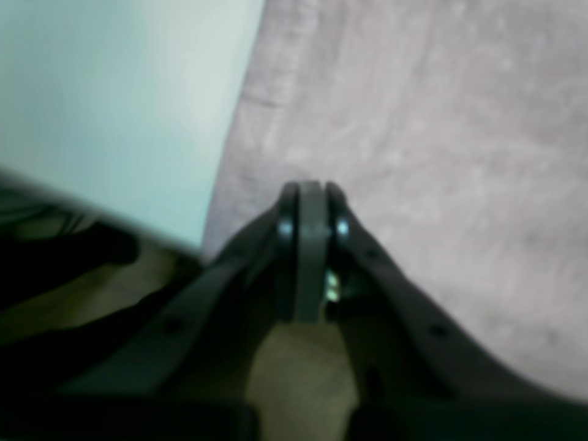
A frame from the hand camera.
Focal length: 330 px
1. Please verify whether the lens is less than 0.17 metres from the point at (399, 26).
yes
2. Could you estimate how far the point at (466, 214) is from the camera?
Depth: 0.112 metres.
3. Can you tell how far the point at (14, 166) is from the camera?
The point at (14, 166) sits about 0.159 metres away.
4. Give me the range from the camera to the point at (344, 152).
Its depth is about 0.120 metres.
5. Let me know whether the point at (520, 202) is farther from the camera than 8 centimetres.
yes
